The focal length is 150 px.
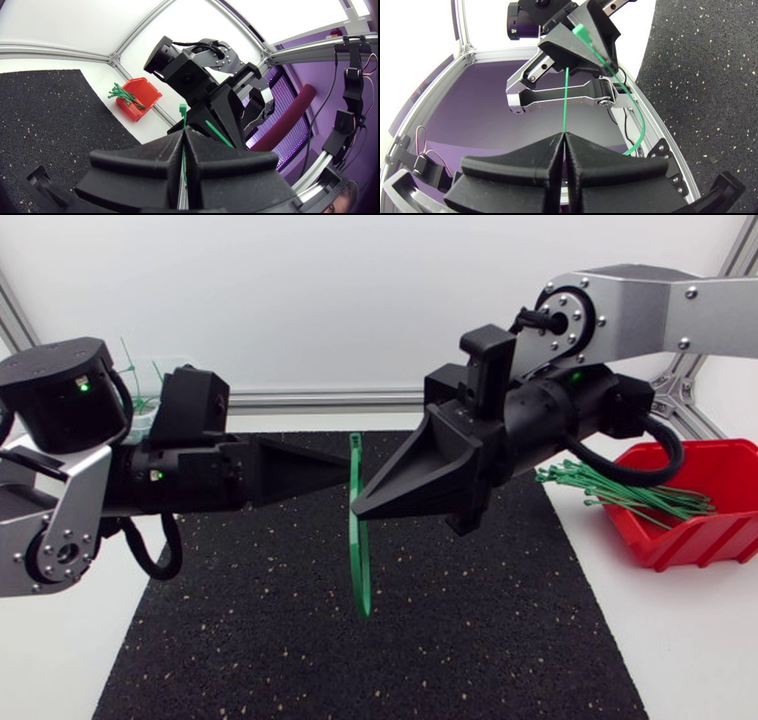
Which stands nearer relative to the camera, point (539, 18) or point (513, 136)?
point (539, 18)

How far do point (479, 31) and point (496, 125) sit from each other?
3.425 ft

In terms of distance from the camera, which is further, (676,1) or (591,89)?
(591,89)

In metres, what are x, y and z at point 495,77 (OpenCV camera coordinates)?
(-0.949, -0.369, 1.706)

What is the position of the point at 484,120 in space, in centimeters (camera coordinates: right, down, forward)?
(-91.9, 15.8, 141.7)

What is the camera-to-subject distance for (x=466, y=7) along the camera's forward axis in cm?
49.4

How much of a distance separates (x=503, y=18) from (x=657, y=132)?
2.603ft

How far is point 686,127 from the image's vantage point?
24.7cm

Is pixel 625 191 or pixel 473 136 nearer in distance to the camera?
pixel 625 191

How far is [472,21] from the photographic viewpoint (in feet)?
1.819

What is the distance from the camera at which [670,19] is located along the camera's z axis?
0.819 ft

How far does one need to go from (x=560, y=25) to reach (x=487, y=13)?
28.03 inches

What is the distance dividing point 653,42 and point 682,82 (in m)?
0.152

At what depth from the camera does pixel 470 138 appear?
129.5cm

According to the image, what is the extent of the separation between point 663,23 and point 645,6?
0.123 meters

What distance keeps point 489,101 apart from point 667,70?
1.690 m

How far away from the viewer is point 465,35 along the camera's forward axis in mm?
583

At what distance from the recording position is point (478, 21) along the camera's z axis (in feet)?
1.849

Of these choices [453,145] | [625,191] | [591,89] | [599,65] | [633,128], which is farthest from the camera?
[453,145]

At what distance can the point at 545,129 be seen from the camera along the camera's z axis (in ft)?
4.782

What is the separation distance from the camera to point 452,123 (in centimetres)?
132.4

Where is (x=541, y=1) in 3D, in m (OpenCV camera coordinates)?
(-0.030, -0.113, 0.128)

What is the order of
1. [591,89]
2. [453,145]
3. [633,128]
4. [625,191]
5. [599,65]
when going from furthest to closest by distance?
[453,145]
[633,128]
[591,89]
[599,65]
[625,191]
